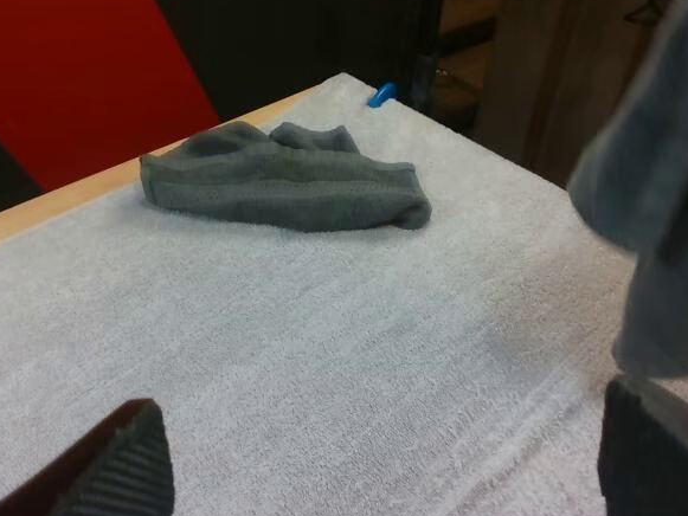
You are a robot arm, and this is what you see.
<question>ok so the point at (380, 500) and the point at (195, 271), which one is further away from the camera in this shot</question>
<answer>The point at (195, 271).</answer>
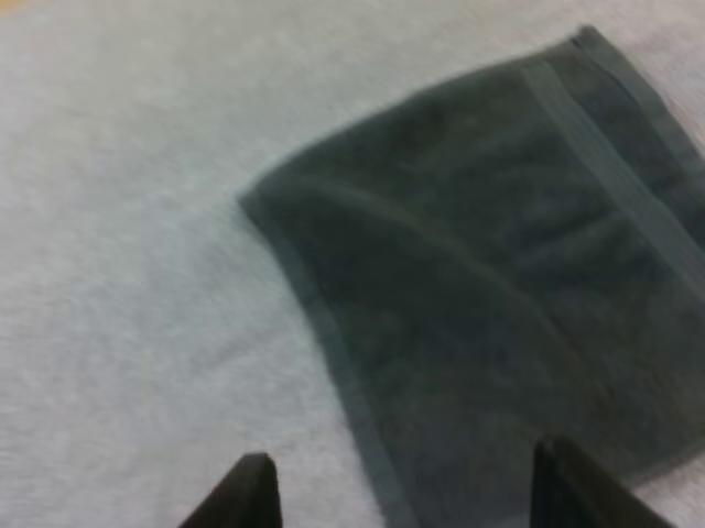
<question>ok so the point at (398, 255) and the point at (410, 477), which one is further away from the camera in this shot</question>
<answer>The point at (398, 255).</answer>
